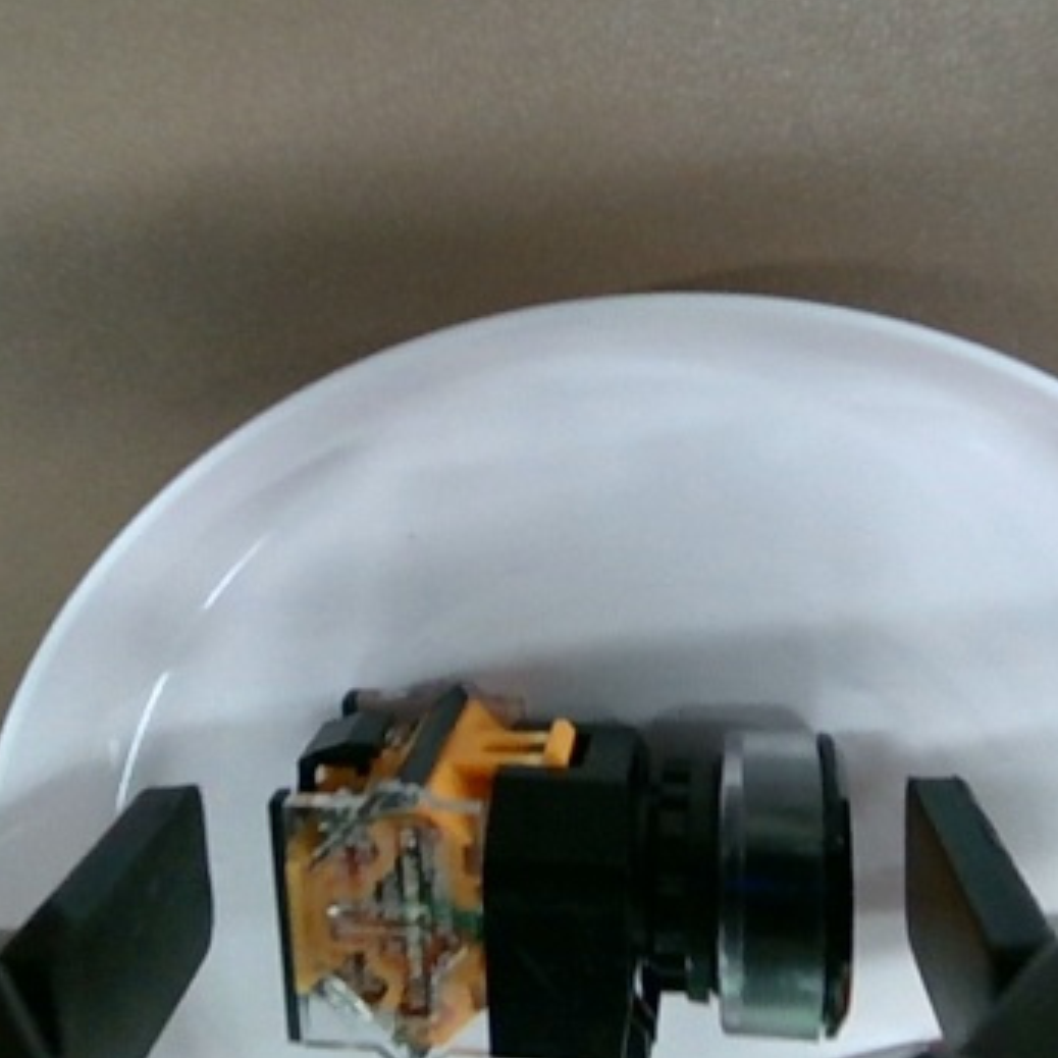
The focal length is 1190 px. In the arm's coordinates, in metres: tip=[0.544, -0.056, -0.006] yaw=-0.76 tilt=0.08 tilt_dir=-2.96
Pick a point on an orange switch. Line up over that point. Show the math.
Orange switch: pixel (521, 876)
Where the gripper would land: (555, 802)
Offset right in the image: about -0.001 m
Offset up in the image: about 0.007 m (measured parallel to the ground, though from here the point appears below the landing spot)
Image right, in the arm's axes = (cos(yaw), sin(yaw)) = (cos(-0.76), sin(-0.76)) = (0.725, -0.689)
Image up, in the arm's axes = (-sin(yaw), cos(yaw)) = (0.689, 0.725)
Move = offset right * image right + offset up * image up = -0.001 * (0.725, -0.689) + 0.007 * (0.689, 0.725) = (0.004, 0.006) m
New position = tip + move = (0.544, -0.056) + (0.004, 0.006) = (0.548, -0.050) m
Distance to move = sqrt(0.004^2 + 0.006^2) = 0.007 m
Lined up to begin with (within 0.02 m)? 0.007 < 0.02, so yes
